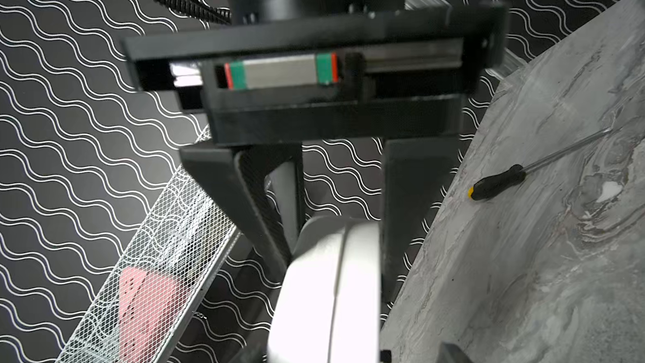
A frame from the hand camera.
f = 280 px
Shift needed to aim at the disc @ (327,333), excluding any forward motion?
left by 0.8 centimetres / up by 1.1 centimetres

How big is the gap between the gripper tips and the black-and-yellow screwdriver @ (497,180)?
36.8 centimetres

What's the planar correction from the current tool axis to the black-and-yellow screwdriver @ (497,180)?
right by 20.6 centimetres / down by 5.9 centimetres

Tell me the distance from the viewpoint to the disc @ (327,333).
9.2 centimetres

